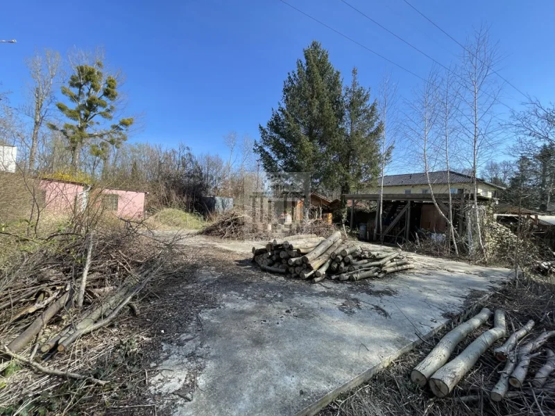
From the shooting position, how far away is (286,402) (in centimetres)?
181

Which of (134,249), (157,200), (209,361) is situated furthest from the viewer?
(157,200)

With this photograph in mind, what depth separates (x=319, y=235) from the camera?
9750 millimetres

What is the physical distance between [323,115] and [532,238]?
11179 mm

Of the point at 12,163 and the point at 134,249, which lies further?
the point at 12,163

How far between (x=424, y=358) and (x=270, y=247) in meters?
3.68

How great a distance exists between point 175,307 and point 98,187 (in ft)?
10.3

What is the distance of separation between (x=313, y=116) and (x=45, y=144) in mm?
13980

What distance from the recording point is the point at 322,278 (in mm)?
4898

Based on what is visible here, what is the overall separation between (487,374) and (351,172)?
13521 mm

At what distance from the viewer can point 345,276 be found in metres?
4.88

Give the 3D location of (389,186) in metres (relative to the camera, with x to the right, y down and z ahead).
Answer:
(12.66, -2.47, 27.58)

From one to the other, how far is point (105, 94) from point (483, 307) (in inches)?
818

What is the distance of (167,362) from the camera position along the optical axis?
2240 millimetres

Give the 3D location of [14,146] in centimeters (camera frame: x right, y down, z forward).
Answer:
(-816, -190, 757)

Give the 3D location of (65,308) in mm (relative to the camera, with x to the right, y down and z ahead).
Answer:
(-2388, 1129, 2750)

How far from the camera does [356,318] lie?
10.7ft

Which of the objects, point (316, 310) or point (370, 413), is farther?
point (316, 310)

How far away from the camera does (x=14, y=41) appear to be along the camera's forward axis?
5.91 m

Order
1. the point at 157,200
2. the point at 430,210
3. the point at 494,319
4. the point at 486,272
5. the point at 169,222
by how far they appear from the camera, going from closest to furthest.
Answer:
the point at 494,319 → the point at 486,272 → the point at 430,210 → the point at 169,222 → the point at 157,200

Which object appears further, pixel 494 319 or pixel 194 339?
pixel 494 319

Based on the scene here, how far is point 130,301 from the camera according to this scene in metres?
3.21

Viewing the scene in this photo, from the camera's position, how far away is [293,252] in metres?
5.17
